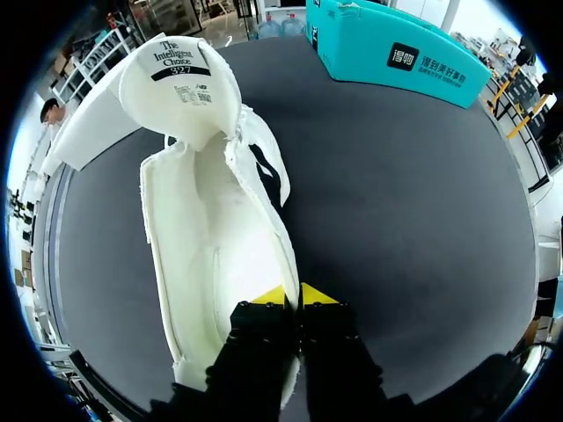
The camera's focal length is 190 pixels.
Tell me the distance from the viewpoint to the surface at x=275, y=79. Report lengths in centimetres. 26.6 centimetres
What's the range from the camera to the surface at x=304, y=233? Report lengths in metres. 0.193 metres
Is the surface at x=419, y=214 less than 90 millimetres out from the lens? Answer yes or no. No
